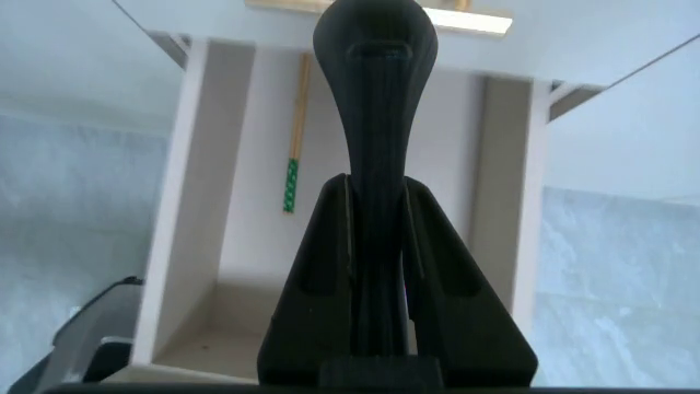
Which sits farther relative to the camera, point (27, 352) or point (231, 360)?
point (27, 352)

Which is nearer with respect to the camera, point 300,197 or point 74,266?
point 300,197

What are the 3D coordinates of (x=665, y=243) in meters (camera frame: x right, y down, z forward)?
(0.648, 0.096, 0.722)

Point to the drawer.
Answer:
[179, 197]

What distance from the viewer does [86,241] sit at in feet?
2.671

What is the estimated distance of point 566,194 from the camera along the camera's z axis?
28.82 inches

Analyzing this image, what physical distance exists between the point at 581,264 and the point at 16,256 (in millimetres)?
1253

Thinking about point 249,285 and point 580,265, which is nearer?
point 249,285

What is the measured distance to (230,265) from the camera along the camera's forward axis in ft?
1.610

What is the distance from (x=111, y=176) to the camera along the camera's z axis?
0.805m

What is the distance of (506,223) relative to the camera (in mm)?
415

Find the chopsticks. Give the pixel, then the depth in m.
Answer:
(295, 130), 0.487 m

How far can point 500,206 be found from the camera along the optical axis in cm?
43.7

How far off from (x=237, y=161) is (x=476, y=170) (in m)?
0.334

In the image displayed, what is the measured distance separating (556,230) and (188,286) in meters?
0.691

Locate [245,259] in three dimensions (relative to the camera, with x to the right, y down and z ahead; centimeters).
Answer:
(-14.1, 8.7, 49.1)

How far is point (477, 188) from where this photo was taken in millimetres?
501

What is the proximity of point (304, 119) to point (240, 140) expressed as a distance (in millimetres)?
94

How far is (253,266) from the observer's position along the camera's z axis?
0.492m
